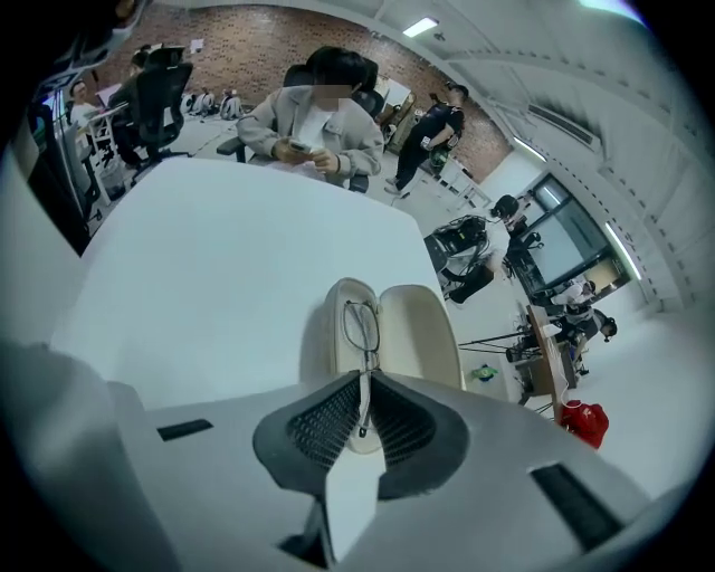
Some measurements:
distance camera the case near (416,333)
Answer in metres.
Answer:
0.211m.
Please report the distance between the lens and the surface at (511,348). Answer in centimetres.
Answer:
172.7cm.
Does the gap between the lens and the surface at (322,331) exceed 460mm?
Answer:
No.
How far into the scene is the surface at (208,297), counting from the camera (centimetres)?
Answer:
14.2cm.
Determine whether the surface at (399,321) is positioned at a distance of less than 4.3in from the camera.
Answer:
No.
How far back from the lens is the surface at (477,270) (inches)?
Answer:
51.1in.
